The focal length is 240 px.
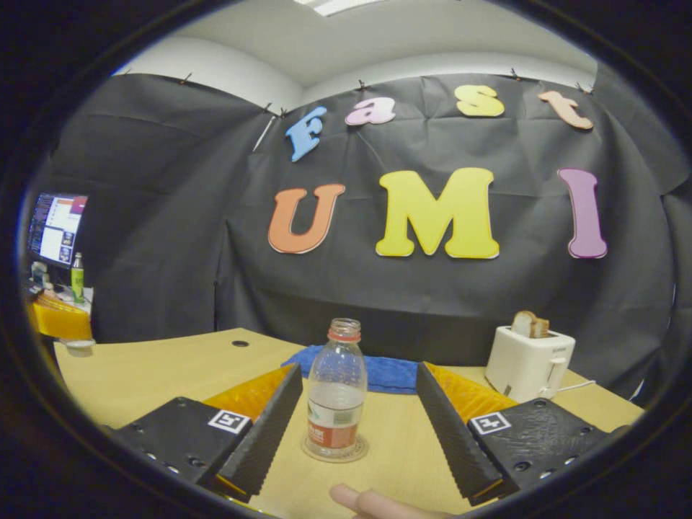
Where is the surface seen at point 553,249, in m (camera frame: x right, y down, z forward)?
(0.494, -0.034, 0.395)

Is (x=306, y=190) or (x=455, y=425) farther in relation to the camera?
(x=306, y=190)

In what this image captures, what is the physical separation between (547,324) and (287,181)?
3.376 feet

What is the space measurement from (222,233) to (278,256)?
1.405 feet

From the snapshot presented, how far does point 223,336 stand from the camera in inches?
25.82

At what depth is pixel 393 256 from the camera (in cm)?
61.9

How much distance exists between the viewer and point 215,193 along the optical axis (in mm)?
986

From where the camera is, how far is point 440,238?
56.1cm

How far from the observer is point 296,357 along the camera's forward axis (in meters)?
0.520

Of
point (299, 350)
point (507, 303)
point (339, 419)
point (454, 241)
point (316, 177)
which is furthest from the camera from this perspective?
point (316, 177)

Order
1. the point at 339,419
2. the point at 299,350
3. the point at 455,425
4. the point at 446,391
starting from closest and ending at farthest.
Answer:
the point at 455,425
the point at 446,391
the point at 339,419
the point at 299,350

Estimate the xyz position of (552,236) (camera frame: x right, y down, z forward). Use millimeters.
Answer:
(497, -71, 398)

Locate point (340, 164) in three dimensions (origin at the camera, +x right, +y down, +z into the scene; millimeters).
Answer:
(-25, -396, 797)

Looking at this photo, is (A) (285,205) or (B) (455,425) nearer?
(B) (455,425)

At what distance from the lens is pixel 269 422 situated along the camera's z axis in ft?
0.242

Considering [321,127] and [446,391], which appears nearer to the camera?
[446,391]

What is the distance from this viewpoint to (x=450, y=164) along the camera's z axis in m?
0.584

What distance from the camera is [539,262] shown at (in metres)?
0.415

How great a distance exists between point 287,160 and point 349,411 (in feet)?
3.575

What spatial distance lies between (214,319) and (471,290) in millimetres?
1078

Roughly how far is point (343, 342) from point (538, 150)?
0.769 metres

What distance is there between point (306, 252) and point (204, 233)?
568 mm

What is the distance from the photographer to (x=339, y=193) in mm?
760
